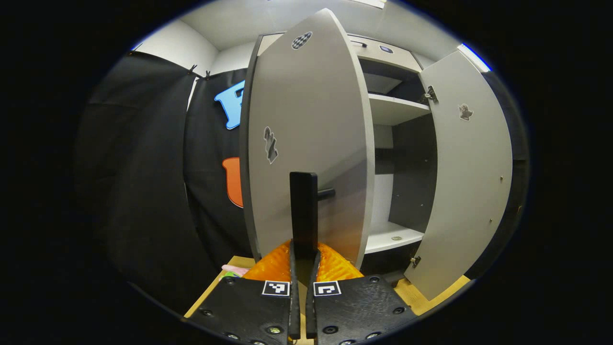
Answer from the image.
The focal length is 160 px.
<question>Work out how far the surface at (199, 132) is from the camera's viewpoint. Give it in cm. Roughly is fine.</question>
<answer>About 70 centimeters.</answer>
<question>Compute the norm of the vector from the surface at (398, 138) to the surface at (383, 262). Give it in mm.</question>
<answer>About 575 millimeters.</answer>
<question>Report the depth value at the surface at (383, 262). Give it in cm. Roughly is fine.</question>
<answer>About 47 centimeters.</answer>
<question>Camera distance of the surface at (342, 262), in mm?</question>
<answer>About 95 millimeters.</answer>
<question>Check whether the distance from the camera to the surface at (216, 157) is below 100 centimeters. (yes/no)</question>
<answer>Yes.</answer>
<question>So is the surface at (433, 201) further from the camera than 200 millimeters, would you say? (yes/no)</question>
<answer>Yes.</answer>
